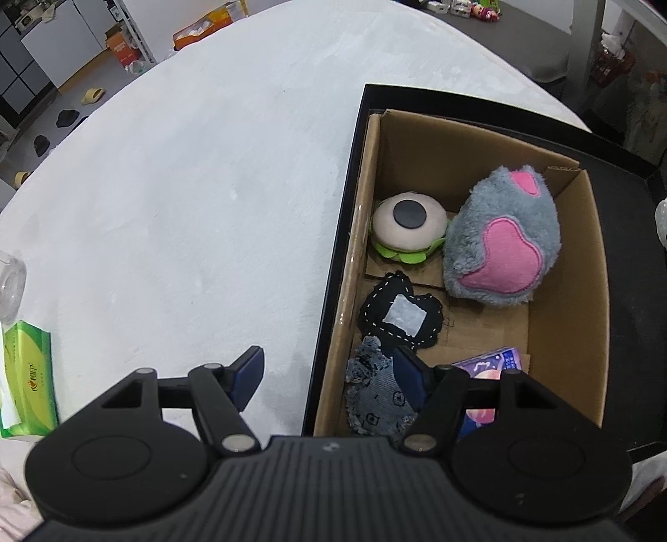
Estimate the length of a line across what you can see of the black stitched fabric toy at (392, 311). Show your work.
Actual size ≈ 5.8 cm
Edges: (370, 292), (433, 345)
Apparent size = √((433 - 370)² + (345 - 292)²) = 82 px
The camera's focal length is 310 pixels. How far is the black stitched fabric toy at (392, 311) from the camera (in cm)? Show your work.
Depth = focal length × actual size / apparent size = 310 × 5.8 / 82 = 21.9 cm
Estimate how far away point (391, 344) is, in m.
0.205
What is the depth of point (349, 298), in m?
0.138
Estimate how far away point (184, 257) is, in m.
0.272
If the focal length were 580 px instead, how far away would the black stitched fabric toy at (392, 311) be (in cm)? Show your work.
Depth = focal length × actual size / apparent size = 580 × 5.8 / 82 = 41.0 cm
